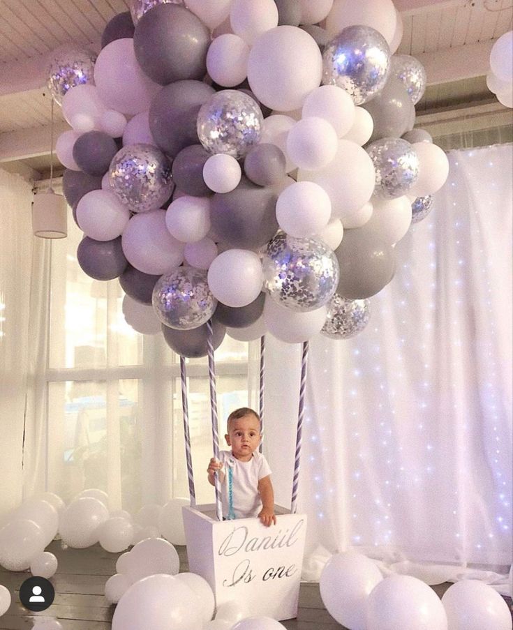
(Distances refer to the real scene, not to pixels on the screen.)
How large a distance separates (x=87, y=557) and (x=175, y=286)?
1877 mm

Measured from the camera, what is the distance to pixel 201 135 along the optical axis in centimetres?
183

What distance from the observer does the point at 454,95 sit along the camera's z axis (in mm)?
3225

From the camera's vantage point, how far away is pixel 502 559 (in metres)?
2.90

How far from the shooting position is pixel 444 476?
9.96ft

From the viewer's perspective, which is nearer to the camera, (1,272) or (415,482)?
(415,482)

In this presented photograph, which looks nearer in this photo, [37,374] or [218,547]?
[218,547]

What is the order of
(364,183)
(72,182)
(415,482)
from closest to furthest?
(364,183)
(72,182)
(415,482)

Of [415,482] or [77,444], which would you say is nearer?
[415,482]

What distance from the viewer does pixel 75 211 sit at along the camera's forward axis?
217 cm

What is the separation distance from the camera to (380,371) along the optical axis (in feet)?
10.5

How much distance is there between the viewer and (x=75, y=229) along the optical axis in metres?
4.03

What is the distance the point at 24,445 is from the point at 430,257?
2713 mm

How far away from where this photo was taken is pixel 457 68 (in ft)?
9.11

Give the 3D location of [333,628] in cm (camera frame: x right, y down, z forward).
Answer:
(28, 113, 221)

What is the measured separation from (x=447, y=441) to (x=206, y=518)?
1.42m

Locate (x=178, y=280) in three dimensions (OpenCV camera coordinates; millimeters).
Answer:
(-253, -113, 1983)

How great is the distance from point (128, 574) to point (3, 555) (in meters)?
0.81

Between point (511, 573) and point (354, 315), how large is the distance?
3.81 feet

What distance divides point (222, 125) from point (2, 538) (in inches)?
87.6

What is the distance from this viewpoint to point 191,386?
3660mm

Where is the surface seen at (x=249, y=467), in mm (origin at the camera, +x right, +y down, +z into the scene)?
(-27, 590, 2367)

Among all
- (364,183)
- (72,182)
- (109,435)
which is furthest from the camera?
(109,435)
